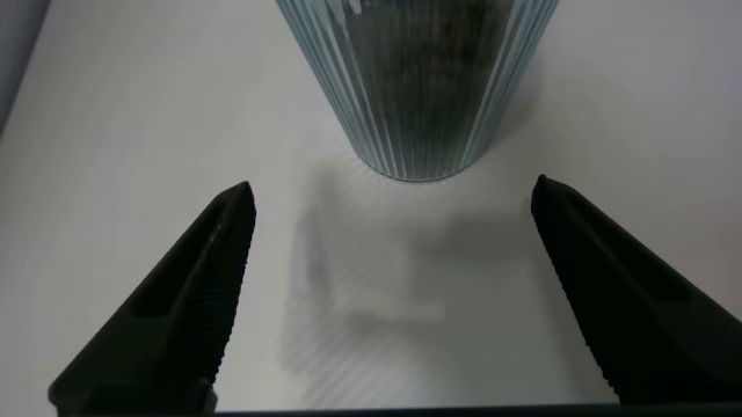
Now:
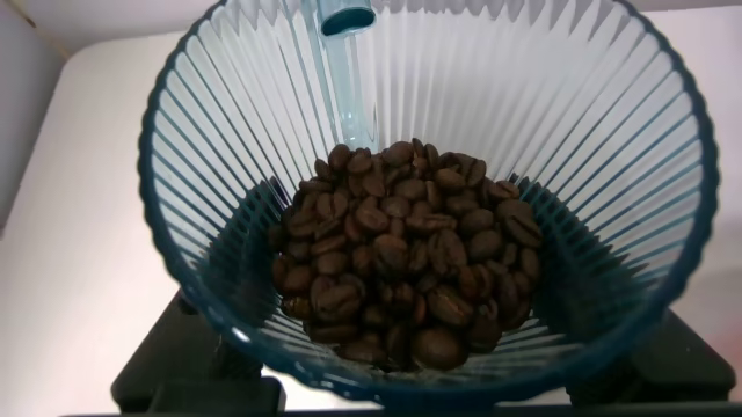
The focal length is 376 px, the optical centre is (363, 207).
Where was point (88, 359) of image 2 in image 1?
[110, 183]
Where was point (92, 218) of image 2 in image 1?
[113, 51]
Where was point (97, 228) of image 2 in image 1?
[119, 61]
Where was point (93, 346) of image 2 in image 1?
[115, 172]
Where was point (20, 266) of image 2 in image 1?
[41, 98]
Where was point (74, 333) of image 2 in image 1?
[96, 159]
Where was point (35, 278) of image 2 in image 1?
[56, 108]
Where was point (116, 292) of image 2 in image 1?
[138, 121]
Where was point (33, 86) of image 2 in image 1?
out of view
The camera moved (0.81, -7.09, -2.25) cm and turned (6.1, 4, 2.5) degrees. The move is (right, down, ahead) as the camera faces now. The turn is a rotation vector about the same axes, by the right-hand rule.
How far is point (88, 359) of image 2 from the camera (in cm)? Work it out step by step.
Same point in image 1: (110, 183)
Lens distortion: small
Corrected for the turn = (110, 183) rotated by (-6.1, -4, -2.5) degrees = (70, 235)
Disparity in y = 235 − 359 = -124 px
Pixels from centre = 235 − 207 = 28 px
Depth = (focal length × move down − pixels from centre × move ahead) / disparity = (376 × (-7.09) − 28 × (-2.25)) / (-124) = (-2665.84 − (-63)) / (-124) = -2602.84 / (-124) = 21.0 cm
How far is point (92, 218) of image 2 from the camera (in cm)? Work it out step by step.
Same point in image 1: (113, 51)
Lens distortion: small
Corrected for the turn = (113, 51) rotated by (-6.1, -4, -2.5) degrees = (78, 101)
Disparity in y = 101 − 218 = -117 px
Pixels from centre = 101 − 207 = -106 px
Depth = (focal length × move down − pixels from centre × move ahead) / disparity = (376 × (-7.09) − (-106) × (-2.25)) / (-117) = (-2665.84 − 238.5) / (-117) = -2904.34 / (-117) = 24.8 cm
